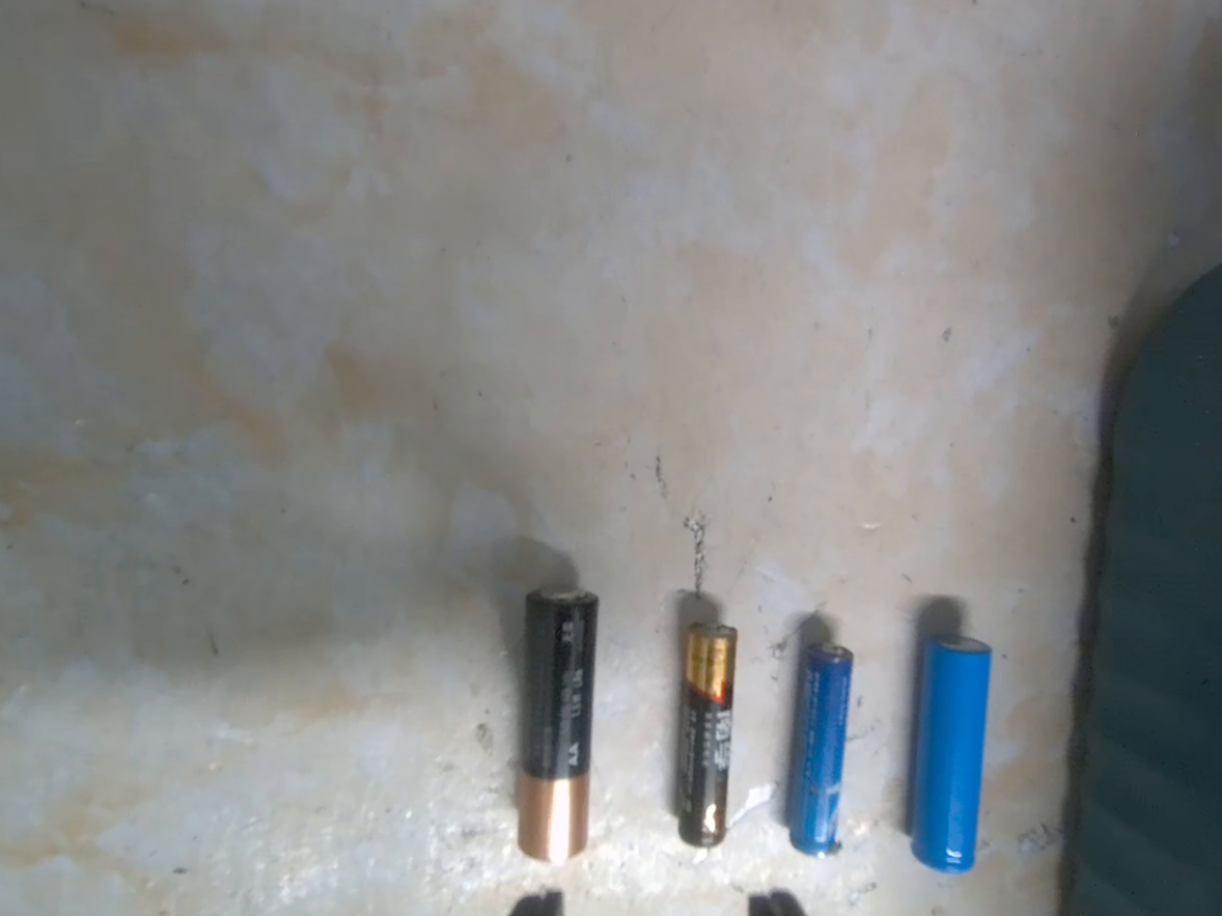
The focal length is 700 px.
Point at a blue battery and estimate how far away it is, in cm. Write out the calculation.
Pixel: (957, 657)
Edges: (941, 871), (957, 637)
Apparent size = √((957 − 941)² + (871 − 637)²) = 235 px
Actual size ≈ 5.0 cm
Depth = focal length × actual size ÷ apparent size = 700 × 5.0 ÷ 235 = 14.9 cm
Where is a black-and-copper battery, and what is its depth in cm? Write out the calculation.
Pixel: (556, 752)
Edges: (550, 861), (562, 590)
Apparent size = √((562 − 550)² + (861 − 590)²) = 271 px
Actual size ≈ 5.0 cm
Depth = focal length × actual size ÷ apparent size = 700 × 5.0 ÷ 271 = 12.9 cm
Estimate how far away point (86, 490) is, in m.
0.118
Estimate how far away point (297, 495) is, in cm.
12.6
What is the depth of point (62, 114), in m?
0.111
